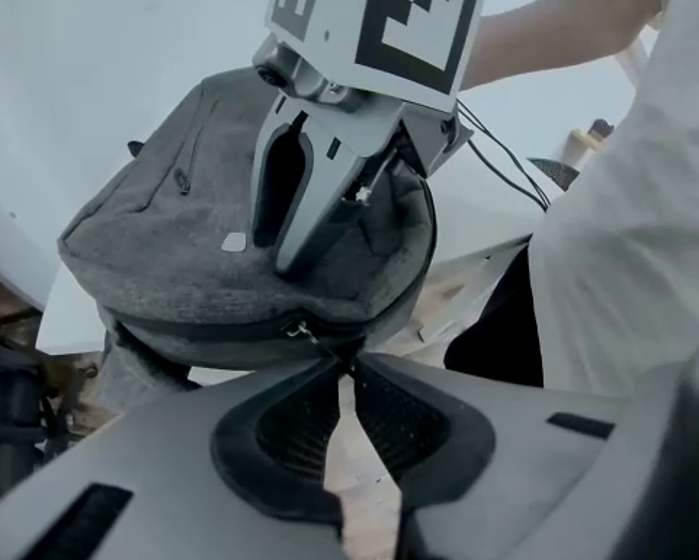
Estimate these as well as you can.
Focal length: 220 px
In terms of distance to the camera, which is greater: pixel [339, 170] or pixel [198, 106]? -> My answer is pixel [198, 106].
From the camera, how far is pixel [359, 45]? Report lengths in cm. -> Maybe 4.2 cm.
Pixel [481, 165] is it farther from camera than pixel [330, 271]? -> Yes.
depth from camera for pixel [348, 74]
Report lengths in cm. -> It's about 4.7 cm away.
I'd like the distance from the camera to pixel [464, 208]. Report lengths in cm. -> Maybe 23.4 cm.
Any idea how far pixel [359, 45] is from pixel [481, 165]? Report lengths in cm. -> Just about 34.7 cm.
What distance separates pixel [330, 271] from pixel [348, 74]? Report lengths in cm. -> Around 11.3 cm, point to point.
